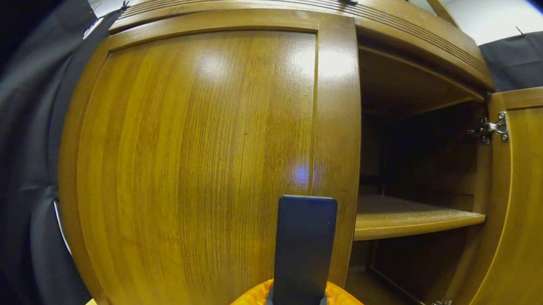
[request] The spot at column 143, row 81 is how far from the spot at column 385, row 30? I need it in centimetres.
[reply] about 24.2cm
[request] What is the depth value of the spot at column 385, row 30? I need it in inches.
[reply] about 6.7in
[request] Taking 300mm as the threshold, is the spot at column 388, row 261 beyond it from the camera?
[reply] yes
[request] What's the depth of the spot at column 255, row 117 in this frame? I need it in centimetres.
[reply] about 15.4cm
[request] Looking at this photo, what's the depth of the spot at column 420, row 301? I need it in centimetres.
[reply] about 24.2cm
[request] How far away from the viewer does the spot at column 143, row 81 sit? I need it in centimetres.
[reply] about 15.8cm
